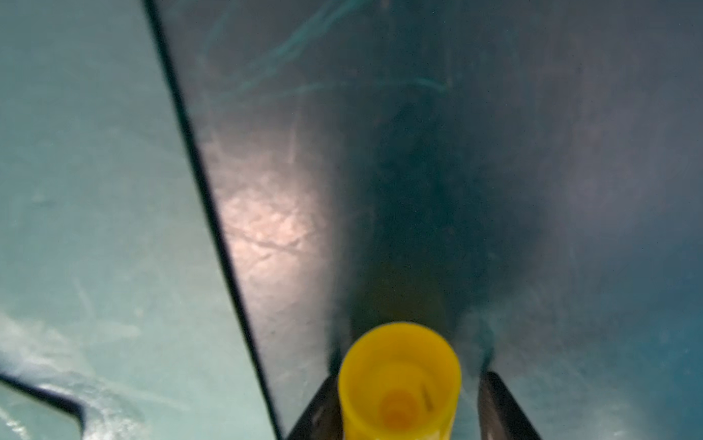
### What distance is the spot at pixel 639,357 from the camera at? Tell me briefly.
8.9 cm from the camera.

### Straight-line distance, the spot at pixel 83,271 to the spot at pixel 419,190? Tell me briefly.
Around 7.3 cm.

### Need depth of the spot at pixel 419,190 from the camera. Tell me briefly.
Looks like 6.5 cm.

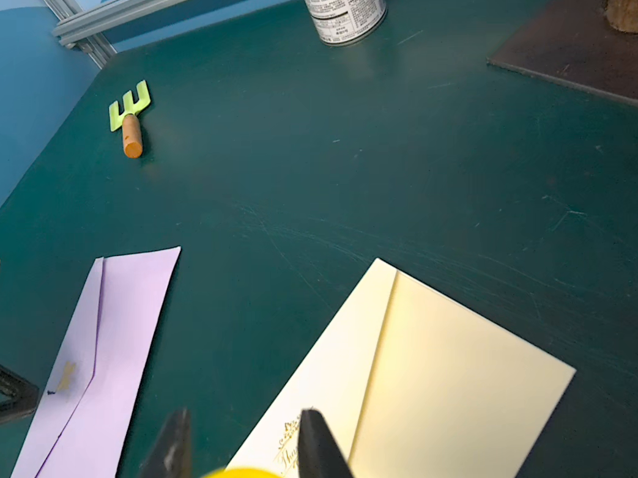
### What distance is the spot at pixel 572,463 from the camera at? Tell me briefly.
21.4 cm from the camera.

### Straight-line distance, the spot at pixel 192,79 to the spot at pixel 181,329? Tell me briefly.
Around 36.0 cm.

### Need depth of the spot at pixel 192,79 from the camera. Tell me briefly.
Looks like 54.0 cm.

